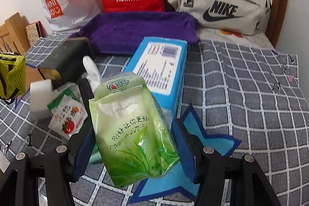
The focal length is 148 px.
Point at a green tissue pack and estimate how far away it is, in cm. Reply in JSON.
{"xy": [132, 131], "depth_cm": 9.8}
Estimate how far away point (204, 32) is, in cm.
39.5
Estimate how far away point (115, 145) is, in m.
0.094
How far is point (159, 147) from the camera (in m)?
0.095
